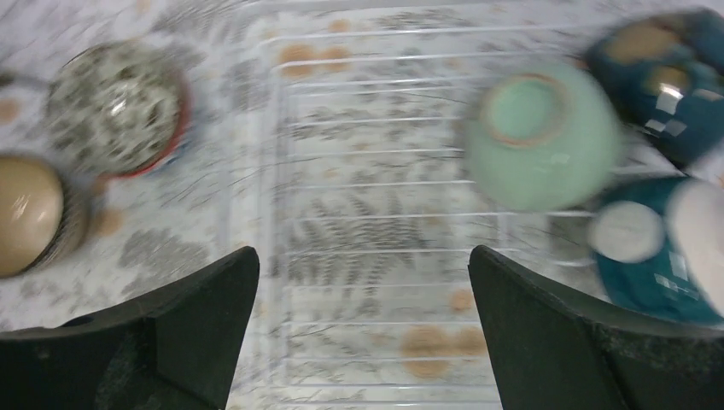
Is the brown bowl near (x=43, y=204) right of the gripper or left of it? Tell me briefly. Left, that's it.
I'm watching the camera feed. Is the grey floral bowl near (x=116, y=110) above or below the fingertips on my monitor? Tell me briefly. In the image, the grey floral bowl near (x=116, y=110) is above the fingertips.
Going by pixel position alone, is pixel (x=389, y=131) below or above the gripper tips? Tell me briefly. Pixel (x=389, y=131) appears above the gripper tips in the photo.
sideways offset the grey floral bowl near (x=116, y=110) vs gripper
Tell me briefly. Maybe 9.5 in to the left.
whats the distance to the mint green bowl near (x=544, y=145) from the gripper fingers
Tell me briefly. Looks like 6.4 in.
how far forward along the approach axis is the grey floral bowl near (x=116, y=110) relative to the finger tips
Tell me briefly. Roughly 8.6 in ahead of the tips.
